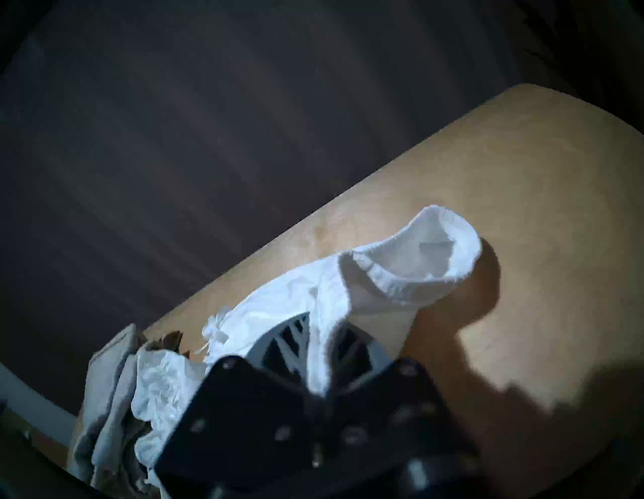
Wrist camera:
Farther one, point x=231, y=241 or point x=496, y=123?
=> Point x=231, y=241.
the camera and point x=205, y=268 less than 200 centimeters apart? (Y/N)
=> Y.
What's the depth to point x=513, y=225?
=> 15.4 centimeters.
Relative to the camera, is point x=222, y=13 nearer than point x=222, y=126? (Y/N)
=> Y.
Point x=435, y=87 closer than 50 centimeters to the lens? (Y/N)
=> N.
